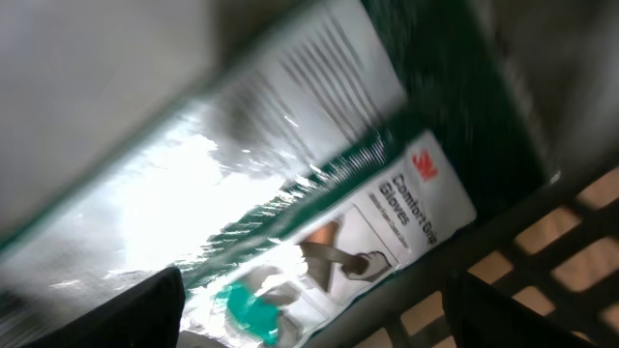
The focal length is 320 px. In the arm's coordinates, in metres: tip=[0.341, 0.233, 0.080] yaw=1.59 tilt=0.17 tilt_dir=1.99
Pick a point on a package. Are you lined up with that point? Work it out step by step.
Package: at (312, 169)
Where the gripper would land: (292, 203)
Gap right in the image ~ 0.009 m
Gap up in the image ~ 0.016 m
Image right, in the arm's axes = (cos(yaw), sin(yaw)) = (cos(1.59), sin(1.59)) = (-0.019, 1.000)
Image up, in the arm's axes = (-sin(yaw), cos(yaw)) = (-1.000, -0.019)
Move = gap right * image right + gap up * image up = 0.009 * (-0.019, 1.000) + 0.016 * (-1.000, -0.019) = (-0.016, 0.009) m
Target = tip + move = (0.341, 0.233) + (-0.016, 0.009) = (0.325, 0.242) m
Distance to move = sqrt((-0.016)**2 + 0.009**2) = 0.018 m
Lined up (within 0.02 m)? 0.018 < 0.02, so yes
